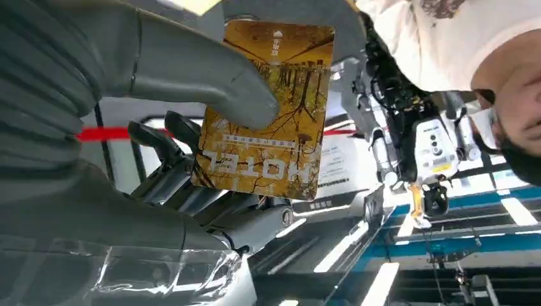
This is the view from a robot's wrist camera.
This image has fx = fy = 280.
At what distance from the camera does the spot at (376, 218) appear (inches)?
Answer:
It's roughly 200.9 inches from the lens.
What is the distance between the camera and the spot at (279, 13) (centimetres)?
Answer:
The camera is 203.2 centimetres from the spot at (279, 13).
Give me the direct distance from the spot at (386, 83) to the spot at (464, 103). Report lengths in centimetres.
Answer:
~53.5 centimetres
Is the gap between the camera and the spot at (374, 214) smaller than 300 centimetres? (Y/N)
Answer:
N
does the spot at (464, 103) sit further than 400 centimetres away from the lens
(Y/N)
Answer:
N
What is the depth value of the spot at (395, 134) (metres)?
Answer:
It's about 1.873 metres away.
